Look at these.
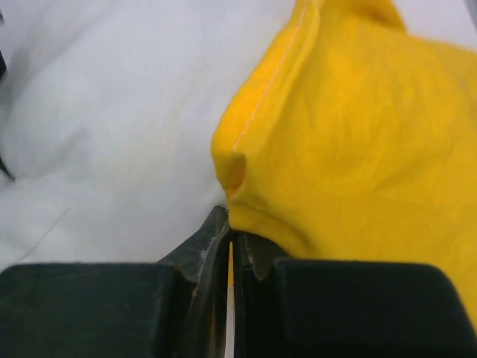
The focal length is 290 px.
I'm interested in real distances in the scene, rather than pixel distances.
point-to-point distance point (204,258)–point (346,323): 6 centimetres
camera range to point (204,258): 8 centimetres
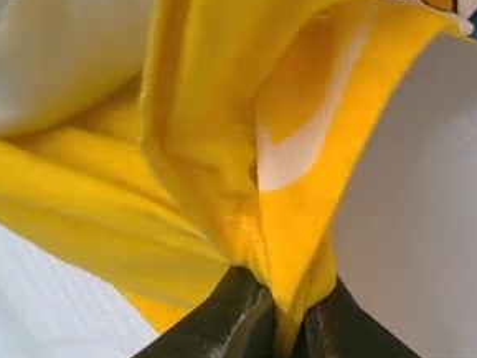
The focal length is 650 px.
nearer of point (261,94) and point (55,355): point (261,94)
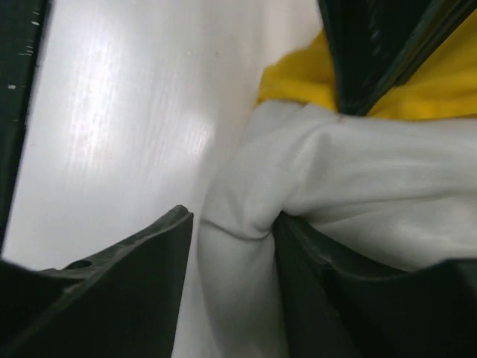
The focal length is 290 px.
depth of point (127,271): 7 centimetres
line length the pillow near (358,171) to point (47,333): 11 centimetres
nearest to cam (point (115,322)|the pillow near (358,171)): point (115,322)
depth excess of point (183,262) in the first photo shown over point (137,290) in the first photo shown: 5 centimetres
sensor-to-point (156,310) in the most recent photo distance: 9 centimetres
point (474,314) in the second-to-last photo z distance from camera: 25 centimetres
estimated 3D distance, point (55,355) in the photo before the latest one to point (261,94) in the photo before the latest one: 22 centimetres
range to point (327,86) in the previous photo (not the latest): 14 centimetres
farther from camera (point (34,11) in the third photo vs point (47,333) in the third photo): point (34,11) in the third photo
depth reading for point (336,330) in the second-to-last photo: 9 centimetres
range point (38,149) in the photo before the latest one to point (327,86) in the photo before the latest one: 8 centimetres
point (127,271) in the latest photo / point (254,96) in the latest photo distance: 25 centimetres
